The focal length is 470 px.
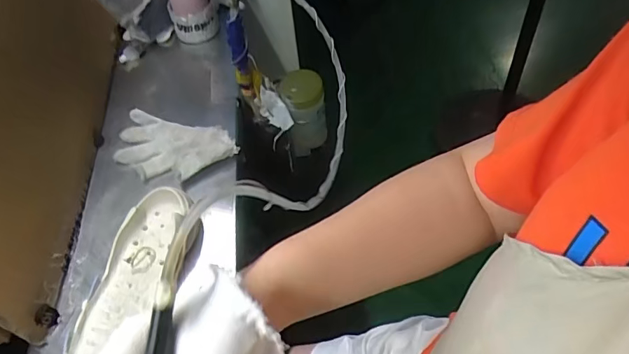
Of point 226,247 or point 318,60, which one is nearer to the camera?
point 226,247

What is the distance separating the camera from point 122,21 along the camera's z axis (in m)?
0.880

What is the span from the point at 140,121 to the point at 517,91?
1383 mm

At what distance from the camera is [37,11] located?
2.143ft

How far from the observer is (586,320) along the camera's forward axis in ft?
0.647

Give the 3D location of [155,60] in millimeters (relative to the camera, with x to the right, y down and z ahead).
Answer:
(-294, -216, 874)

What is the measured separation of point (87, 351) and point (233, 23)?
1.502 ft

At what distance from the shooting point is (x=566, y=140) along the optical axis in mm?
257

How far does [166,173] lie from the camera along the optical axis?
0.676 metres

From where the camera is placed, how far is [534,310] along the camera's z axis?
22.0 cm

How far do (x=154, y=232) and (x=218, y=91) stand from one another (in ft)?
0.913

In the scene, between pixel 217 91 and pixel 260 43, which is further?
pixel 260 43

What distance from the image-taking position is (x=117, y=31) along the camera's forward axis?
0.885 meters

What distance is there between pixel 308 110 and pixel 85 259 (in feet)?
1.443

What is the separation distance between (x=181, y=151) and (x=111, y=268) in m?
0.200

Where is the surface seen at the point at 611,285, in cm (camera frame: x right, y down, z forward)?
(12.1, 4.4, 19.2)

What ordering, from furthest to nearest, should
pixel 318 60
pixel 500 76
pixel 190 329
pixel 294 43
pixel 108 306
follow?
pixel 500 76 > pixel 294 43 > pixel 318 60 > pixel 108 306 > pixel 190 329

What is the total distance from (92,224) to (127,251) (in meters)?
0.100

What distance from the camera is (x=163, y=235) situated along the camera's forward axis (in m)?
0.591

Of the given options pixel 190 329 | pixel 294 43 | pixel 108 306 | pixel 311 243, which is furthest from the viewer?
pixel 294 43

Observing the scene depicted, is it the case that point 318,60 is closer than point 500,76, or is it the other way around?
point 318,60

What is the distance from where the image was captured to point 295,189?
3.175ft

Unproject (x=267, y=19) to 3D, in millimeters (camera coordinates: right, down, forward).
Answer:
(-113, -382, 1140)
